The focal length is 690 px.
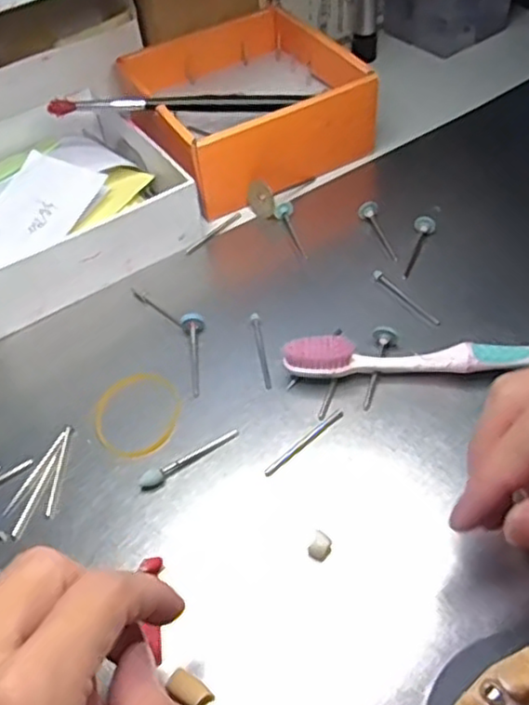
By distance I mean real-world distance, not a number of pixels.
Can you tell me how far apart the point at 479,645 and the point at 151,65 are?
37.6 centimetres

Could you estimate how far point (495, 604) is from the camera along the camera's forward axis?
0.806ft

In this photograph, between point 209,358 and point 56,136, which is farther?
point 56,136

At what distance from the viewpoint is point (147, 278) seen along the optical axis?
14.47 inches

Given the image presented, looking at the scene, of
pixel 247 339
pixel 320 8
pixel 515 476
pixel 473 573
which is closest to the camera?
pixel 515 476

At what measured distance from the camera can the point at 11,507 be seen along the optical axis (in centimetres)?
28.3

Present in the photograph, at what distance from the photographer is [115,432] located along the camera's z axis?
301 millimetres

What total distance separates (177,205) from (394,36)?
0.274 metres

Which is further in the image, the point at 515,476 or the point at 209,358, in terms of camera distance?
the point at 209,358

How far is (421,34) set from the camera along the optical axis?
0.508 m

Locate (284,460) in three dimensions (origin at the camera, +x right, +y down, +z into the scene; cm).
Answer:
(0.8, 4.6, 28.8)

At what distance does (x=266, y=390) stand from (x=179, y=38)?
0.261 meters

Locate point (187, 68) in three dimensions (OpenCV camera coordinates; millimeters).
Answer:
(-51, -188, 455)

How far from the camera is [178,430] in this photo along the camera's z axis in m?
0.302

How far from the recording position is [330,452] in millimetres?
291

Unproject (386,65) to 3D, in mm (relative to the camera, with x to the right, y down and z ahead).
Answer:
(88, -208, 503)

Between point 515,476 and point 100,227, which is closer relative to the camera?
point 515,476

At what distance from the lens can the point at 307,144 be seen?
1.314 ft

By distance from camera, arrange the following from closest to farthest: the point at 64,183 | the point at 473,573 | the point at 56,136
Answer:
the point at 473,573 → the point at 64,183 → the point at 56,136

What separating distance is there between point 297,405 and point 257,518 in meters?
0.056

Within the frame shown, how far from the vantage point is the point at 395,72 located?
0.500 meters

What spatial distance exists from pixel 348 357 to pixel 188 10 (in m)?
0.275

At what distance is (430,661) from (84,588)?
12.5cm
